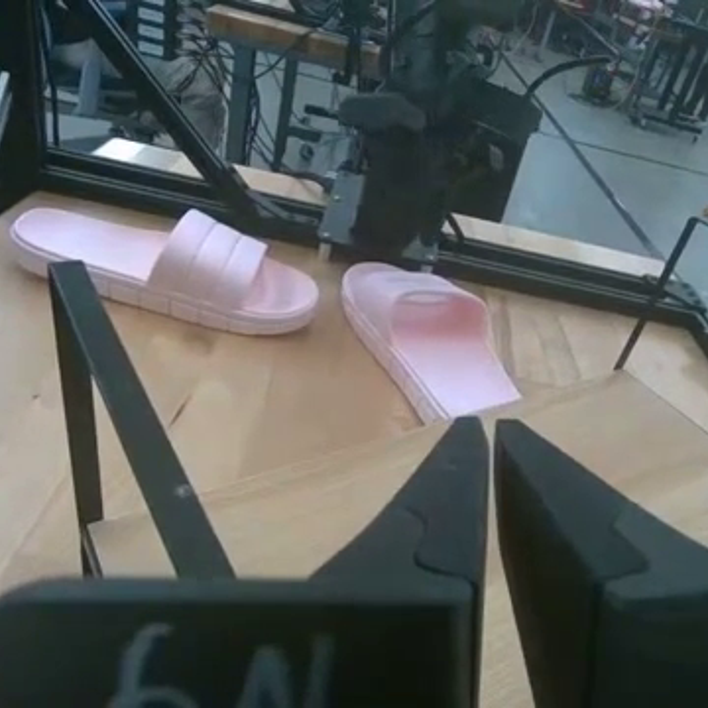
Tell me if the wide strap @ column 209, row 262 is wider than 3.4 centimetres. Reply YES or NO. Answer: YES
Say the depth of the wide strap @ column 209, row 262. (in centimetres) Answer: 48.4
